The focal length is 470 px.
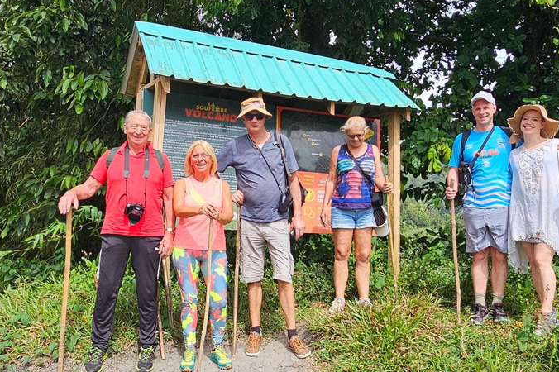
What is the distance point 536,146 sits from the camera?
13.4 ft

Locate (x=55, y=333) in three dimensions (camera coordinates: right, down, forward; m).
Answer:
(-2.01, 1.32, 4.23)

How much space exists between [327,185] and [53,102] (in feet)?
15.2

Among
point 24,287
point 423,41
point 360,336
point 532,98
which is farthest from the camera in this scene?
point 423,41

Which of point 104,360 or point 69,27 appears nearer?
point 104,360

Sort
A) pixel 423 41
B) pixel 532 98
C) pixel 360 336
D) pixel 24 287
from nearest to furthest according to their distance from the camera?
1. pixel 360 336
2. pixel 24 287
3. pixel 532 98
4. pixel 423 41

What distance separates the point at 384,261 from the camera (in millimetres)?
5885

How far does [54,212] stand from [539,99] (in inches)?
263

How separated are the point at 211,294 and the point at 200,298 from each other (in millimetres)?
972

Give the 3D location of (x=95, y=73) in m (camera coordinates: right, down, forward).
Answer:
(-2.39, -1.46, 6.08)

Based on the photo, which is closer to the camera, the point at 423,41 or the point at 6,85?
the point at 6,85

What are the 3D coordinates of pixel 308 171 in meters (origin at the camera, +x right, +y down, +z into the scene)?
(0.32, -0.16, 5.28)

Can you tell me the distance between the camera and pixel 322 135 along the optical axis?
213 inches

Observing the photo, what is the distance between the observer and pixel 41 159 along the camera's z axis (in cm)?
726

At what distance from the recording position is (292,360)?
4046 millimetres

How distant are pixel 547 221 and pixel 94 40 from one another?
20.2 feet

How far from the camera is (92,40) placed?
21.9 ft

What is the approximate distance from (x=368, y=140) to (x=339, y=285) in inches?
76.4

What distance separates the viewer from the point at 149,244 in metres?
3.73

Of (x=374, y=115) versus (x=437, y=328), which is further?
(x=374, y=115)

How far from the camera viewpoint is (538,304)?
15.7 feet

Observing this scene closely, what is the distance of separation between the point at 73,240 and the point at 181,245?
10.2 feet

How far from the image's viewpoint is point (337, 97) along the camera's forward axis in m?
5.13
